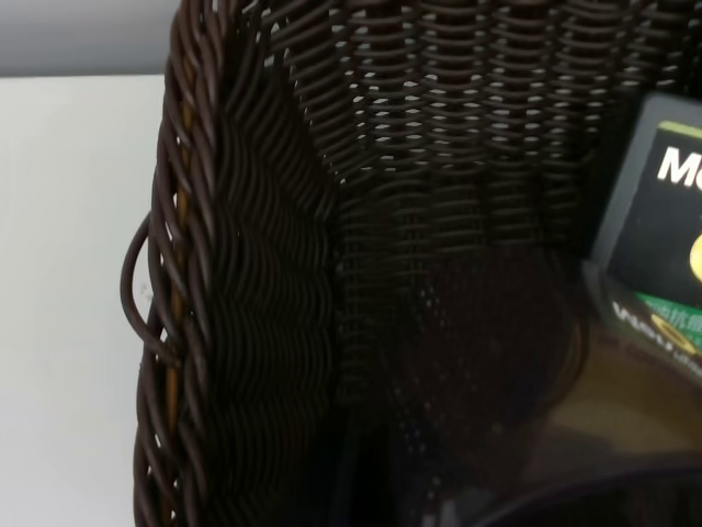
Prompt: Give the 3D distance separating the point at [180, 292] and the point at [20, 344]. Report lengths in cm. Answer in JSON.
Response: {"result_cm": 12.0}

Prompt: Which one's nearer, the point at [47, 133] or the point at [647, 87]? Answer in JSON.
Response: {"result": "point at [647, 87]"}

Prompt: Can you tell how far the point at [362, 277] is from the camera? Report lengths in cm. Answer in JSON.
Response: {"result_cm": 24.9}

